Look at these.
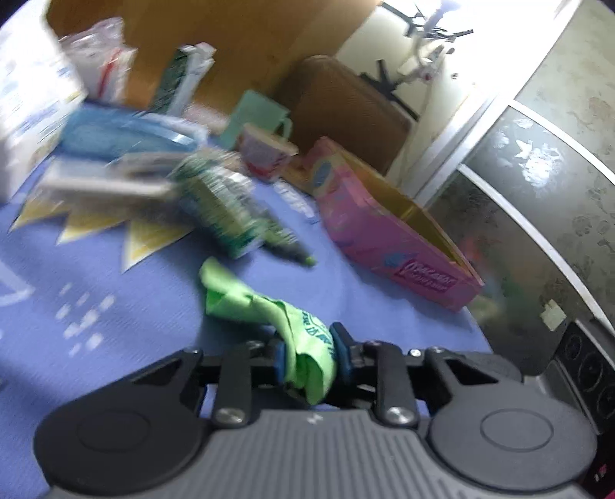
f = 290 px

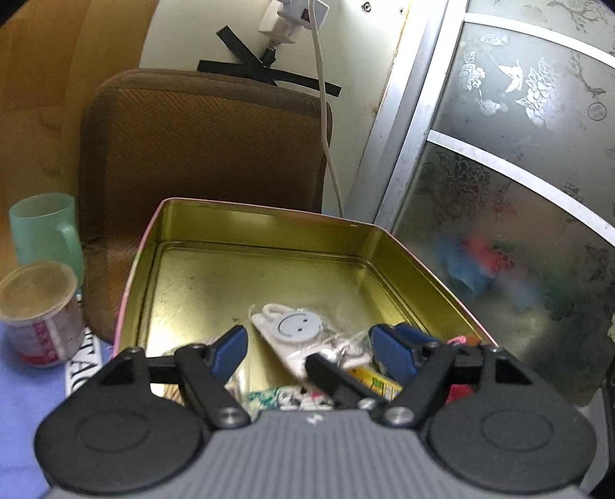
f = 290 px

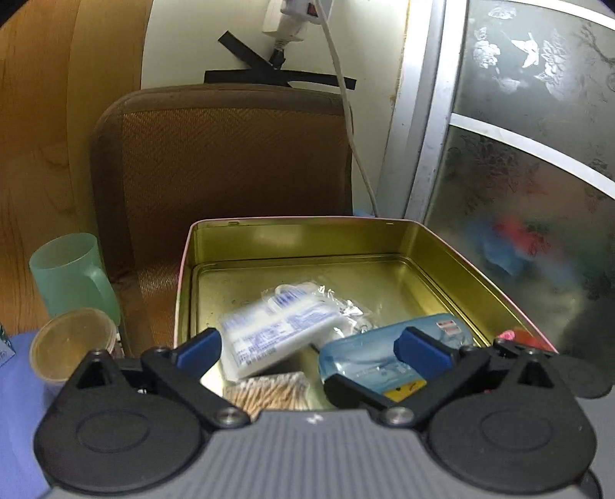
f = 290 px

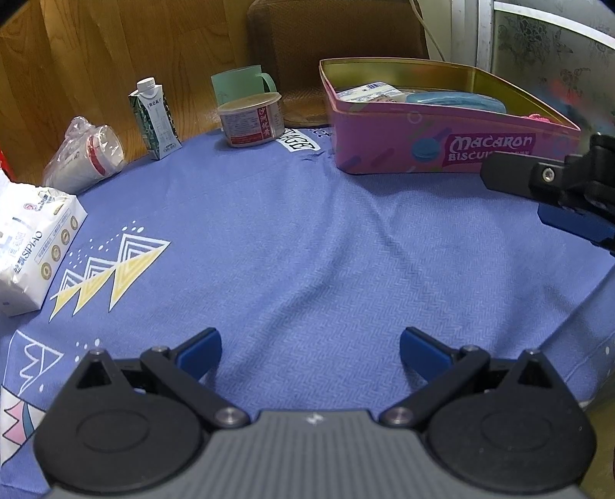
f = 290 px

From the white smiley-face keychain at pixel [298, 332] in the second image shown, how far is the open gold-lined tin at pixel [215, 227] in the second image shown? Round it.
19cm

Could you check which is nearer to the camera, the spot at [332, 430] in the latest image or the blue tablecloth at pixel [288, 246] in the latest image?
the spot at [332, 430] in the latest image

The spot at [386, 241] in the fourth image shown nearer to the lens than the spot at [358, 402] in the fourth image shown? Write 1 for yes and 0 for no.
0

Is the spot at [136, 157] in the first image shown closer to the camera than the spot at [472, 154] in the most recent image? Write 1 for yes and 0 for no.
1

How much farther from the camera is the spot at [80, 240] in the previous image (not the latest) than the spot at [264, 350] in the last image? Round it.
7cm

